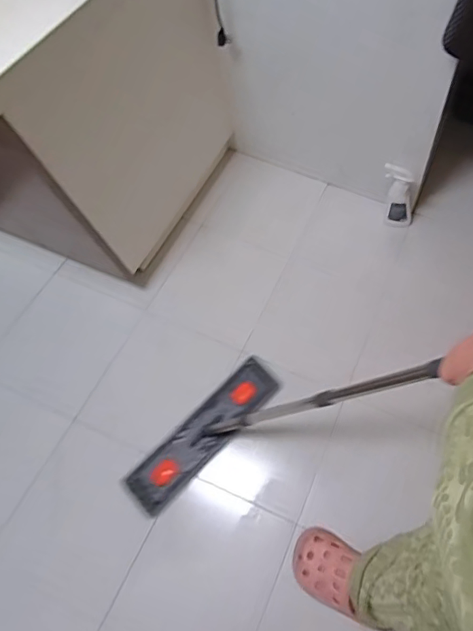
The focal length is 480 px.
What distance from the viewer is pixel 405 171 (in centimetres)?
119.2

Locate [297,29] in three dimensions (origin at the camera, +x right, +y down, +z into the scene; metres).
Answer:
(0.148, -0.701, 1.035)

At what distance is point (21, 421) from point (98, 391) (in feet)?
0.67

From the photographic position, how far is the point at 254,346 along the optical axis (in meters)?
1.38

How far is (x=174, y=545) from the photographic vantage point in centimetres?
136.1

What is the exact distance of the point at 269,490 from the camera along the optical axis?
4.216 feet

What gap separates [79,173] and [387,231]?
2.949 feet

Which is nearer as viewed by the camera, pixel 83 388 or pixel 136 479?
pixel 136 479

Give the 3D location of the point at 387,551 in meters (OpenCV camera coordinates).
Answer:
(0.327, 0.447, 1.036)

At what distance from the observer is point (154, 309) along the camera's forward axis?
1.50 meters

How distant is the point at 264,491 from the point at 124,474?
334 mm

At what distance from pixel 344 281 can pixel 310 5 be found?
79.9 centimetres

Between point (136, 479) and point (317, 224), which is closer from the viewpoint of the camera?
point (136, 479)

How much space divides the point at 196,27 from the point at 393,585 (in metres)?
1.21

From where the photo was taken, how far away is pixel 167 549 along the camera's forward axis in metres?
1.36

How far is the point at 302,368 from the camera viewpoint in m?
1.36

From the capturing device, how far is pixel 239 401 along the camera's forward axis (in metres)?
1.33

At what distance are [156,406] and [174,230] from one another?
51.6cm

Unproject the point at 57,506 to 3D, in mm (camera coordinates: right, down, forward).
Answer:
(-359, 390, 1346)

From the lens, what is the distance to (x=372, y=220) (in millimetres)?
1474
